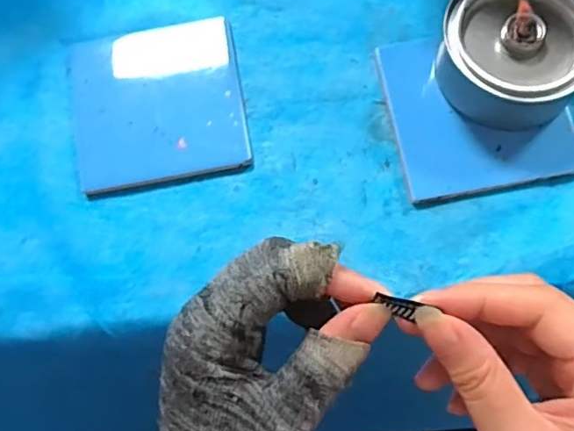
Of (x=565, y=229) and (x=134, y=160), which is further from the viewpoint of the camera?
(x=134, y=160)

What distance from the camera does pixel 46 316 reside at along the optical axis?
13.50 inches

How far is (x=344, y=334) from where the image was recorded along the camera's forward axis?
21.6 cm

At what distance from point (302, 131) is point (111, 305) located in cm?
15.2

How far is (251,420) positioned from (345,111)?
205 millimetres

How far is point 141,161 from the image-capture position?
35.9 centimetres

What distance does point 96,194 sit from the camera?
14.20 inches

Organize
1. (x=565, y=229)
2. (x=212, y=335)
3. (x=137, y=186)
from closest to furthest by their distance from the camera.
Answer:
(x=212, y=335) < (x=565, y=229) < (x=137, y=186)

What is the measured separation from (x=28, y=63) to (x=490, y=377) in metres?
0.349

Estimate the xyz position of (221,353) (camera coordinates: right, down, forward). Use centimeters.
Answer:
(-2.4, 5.2, 21.7)

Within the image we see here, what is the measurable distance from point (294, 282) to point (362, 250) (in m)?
0.120

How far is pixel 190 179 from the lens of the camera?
0.355m

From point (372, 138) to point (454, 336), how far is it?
0.556 feet

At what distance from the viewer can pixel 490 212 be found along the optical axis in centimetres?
33.2

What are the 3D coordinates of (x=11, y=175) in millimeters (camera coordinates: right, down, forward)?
(-173, -25, 374)

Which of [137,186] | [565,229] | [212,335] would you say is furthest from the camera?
[137,186]

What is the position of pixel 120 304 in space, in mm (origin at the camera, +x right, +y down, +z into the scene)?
(-96, 51, 338)

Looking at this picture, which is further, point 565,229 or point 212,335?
point 565,229

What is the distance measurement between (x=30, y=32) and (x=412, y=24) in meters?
0.256

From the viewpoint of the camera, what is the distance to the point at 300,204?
34.1 cm

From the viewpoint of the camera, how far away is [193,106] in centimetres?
36.7

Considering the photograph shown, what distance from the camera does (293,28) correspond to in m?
0.383

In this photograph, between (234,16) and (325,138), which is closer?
(325,138)
